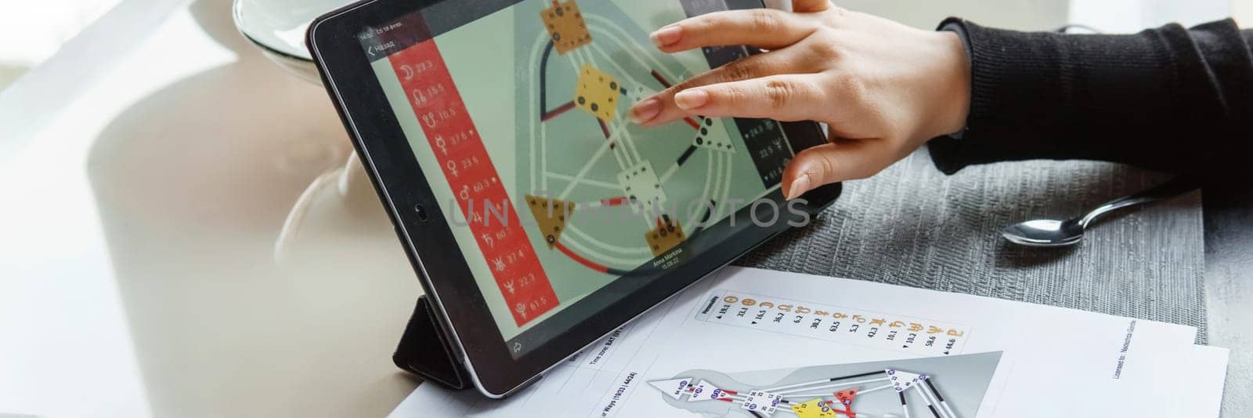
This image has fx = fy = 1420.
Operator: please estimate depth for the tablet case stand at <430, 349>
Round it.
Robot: Approximately 83 cm.
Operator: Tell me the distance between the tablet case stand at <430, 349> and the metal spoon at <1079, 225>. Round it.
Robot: Estimated: 43 cm.
